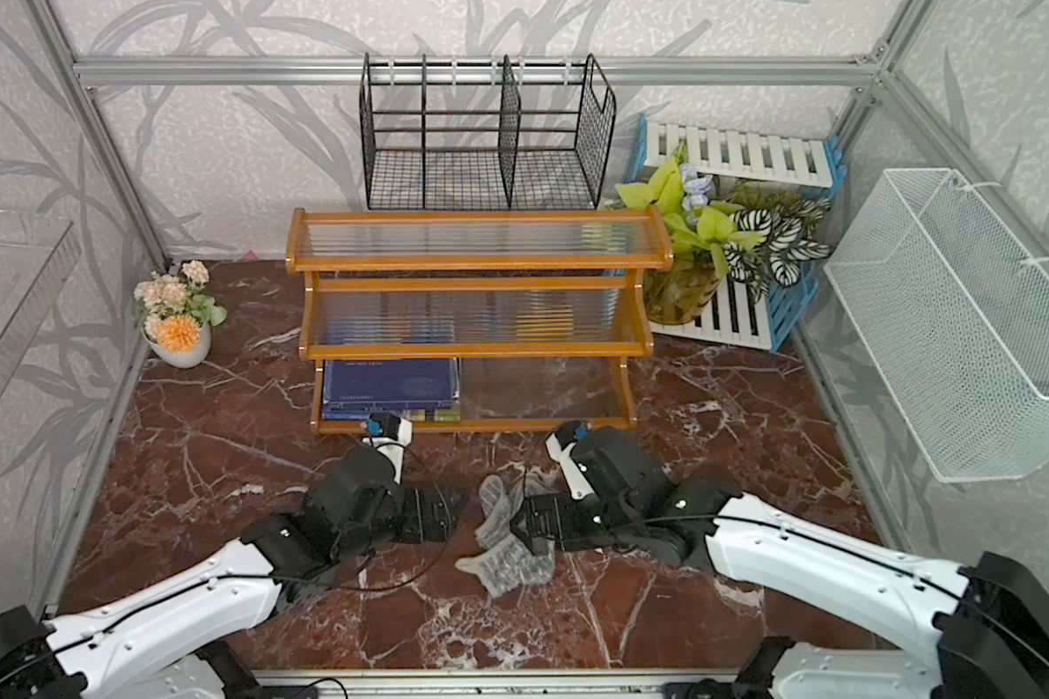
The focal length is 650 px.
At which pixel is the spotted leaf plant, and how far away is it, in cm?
(789, 242), 89.9 cm
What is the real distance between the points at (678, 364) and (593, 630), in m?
0.460
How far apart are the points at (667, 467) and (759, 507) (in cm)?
39.3
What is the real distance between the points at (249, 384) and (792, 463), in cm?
84.9
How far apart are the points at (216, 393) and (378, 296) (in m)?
0.311
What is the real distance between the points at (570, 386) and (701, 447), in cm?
21.6
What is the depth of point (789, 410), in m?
1.025
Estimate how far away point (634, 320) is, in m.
0.933
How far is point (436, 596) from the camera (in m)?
0.845
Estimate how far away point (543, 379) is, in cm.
106.1
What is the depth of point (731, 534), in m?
0.565
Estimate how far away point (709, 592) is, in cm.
84.9
